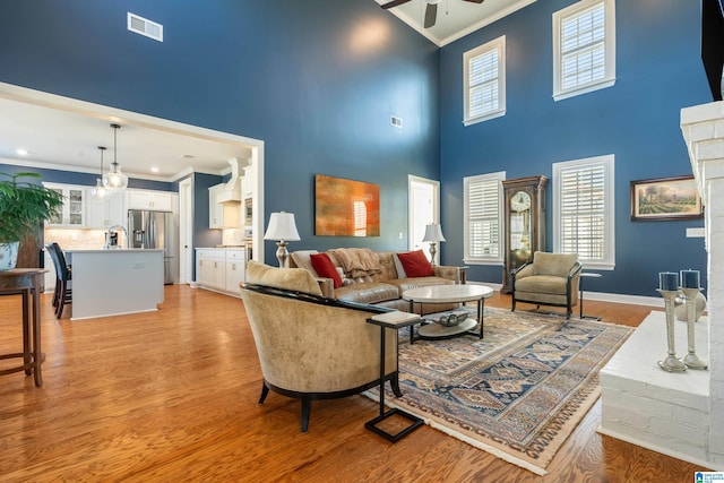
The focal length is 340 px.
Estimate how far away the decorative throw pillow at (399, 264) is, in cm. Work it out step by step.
Opposite edges: (395, 253), (402, 278)
Physical size ≈ 38.1 cm
Size in the image = sqrt((402 - 395)^2 + (278 - 253)^2) = 26 px
Depth = focal length * physical size / size in the image = 340 * 38.1 / 26 = 498.2 cm
